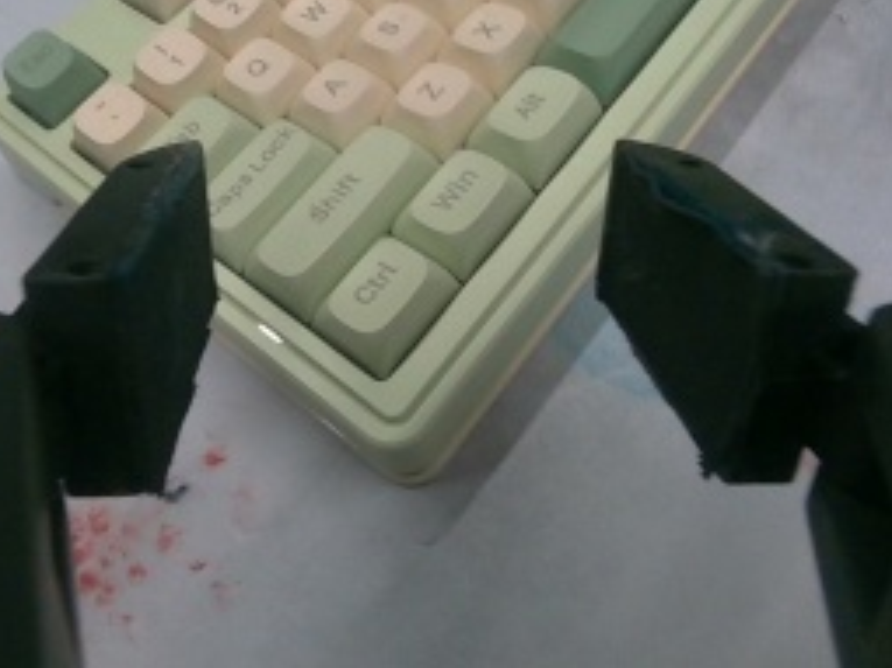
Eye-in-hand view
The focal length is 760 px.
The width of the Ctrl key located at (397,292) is 2.2 centimeters.
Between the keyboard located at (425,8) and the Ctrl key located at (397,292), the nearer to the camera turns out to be the Ctrl key.
